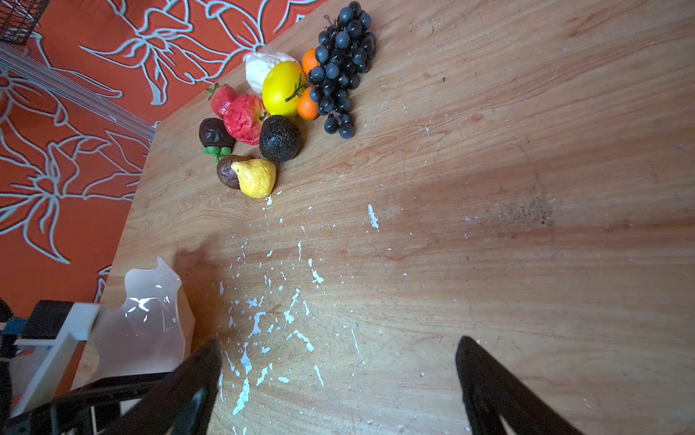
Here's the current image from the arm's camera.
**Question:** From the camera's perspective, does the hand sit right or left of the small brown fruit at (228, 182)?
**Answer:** Right.

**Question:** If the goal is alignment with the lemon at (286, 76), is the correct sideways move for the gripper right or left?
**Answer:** Left.

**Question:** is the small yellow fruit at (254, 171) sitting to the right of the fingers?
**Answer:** Nope.

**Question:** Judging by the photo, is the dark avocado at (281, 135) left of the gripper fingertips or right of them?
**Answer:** Left.

